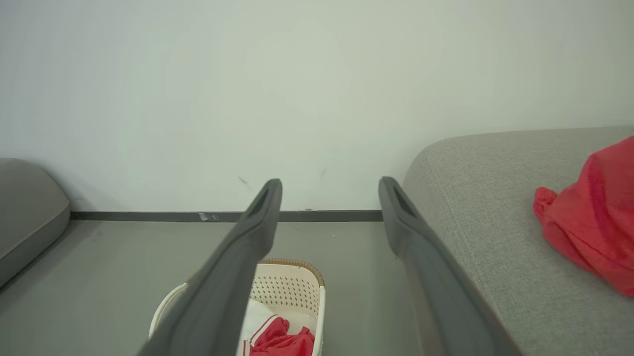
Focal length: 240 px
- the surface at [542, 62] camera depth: 45 cm
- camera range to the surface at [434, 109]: 54 cm
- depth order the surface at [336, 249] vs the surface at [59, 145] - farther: the surface at [59, 145]
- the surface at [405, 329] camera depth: 50 cm
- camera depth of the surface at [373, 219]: 76 cm
